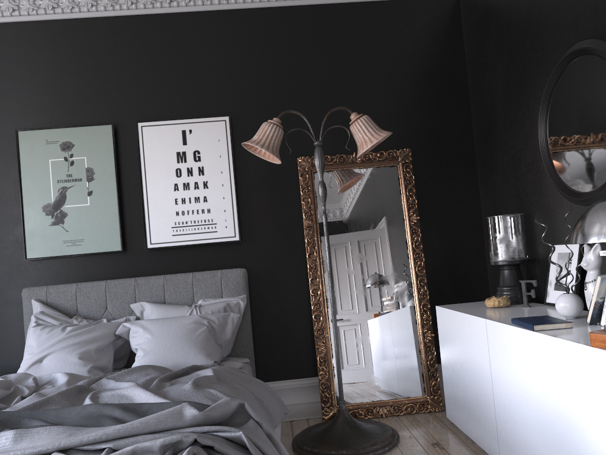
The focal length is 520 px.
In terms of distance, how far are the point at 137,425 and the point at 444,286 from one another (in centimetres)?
313

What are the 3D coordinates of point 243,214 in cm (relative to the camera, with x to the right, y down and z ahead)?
(-50, -20, 445)

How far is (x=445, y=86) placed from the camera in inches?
182

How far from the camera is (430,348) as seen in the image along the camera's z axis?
4299mm

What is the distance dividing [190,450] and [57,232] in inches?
120

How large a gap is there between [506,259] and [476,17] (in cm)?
210

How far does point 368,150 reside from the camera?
13.2 ft

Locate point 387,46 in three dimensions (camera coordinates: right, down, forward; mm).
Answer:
(738, -1675, 4594)

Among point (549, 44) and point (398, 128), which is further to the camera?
point (398, 128)

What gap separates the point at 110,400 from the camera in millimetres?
2685

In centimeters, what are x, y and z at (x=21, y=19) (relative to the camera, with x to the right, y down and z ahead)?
(-236, -182, 439)

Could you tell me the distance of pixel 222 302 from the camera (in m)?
4.20

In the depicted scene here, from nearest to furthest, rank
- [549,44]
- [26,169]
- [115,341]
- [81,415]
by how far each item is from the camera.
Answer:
[81,415] < [549,44] < [115,341] < [26,169]

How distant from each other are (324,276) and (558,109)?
2.11 metres

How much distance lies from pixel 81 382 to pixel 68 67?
2748mm

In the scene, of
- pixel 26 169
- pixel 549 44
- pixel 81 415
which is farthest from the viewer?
pixel 26 169

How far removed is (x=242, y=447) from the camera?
6.79 ft

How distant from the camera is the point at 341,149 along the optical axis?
4529 mm

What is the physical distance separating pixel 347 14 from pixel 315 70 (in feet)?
1.90

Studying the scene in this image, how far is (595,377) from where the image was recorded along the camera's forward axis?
2037 millimetres

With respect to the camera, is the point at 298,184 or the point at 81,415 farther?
the point at 298,184

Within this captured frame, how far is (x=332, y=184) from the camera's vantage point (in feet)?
14.6

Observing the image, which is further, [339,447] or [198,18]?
[198,18]
